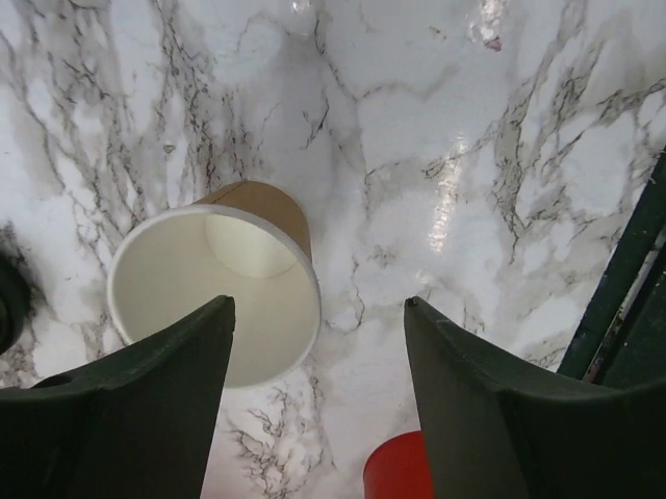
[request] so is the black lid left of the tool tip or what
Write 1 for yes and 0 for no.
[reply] 1
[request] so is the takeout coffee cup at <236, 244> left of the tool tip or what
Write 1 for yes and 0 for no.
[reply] 1
